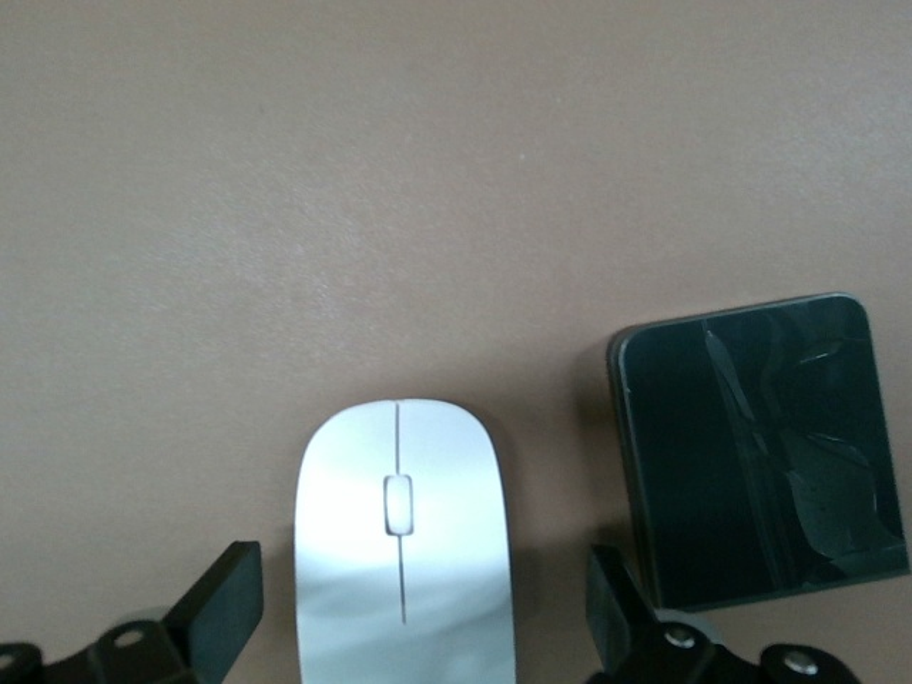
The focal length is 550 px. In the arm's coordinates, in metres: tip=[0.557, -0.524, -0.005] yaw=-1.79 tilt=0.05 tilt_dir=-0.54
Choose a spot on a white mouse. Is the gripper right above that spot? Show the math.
White mouse: pixel (402, 547)
Spot straight below the gripper: (425, 556)
Error right in the image ≈ -0.005 m
Error up in the image ≈ 0.011 m
Image right, in the arm's axes = (cos(yaw), sin(yaw)) = (cos(-1.79), sin(-1.79)) = (-0.217, -0.976)
Image up, in the arm's axes = (-sin(yaw), cos(yaw)) = (0.976, -0.217)
Move = error right × image right + error up × image up = -0.005 × (-0.217, -0.976) + 0.011 × (0.976, -0.217) = (0.012, 0.002) m
New position = tip + move = (0.557, -0.524) + (0.012, 0.002) = (0.569, -0.522) m
Distance to move = √(0.012² + 0.002²) = 0.012 m
Lined up (within 0.02 m)? 0.012 < 0.02, so yes
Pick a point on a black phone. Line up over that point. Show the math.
Black phone: pixel (754, 449)
Spot straight below the gripper: (425, 556)
Error right in the image ≈ 0.092 m
Error up in the image ≈ 0.032 m
Image right, in the arm's axes = (cos(yaw), sin(yaw)) = (cos(-1.79), sin(-1.79)) = (-0.217, -0.976)
Image up, in the arm's axes = (-sin(yaw), cos(yaw)) = (0.976, -0.217)
Move = error right × image right + error up × image up = 0.092 × (-0.217, -0.976) + 0.032 × (0.976, -0.217) = (0.011, -0.097) m
New position = tip + move = (0.557, -0.524) + (0.011, -0.097) = (0.568, -0.621) m
Distance to move = √(0.011² + (-0.097)²) = 0.098 m
Lined up before the move (within 0.02 m)? 0.098 ≥ 0.02, so no
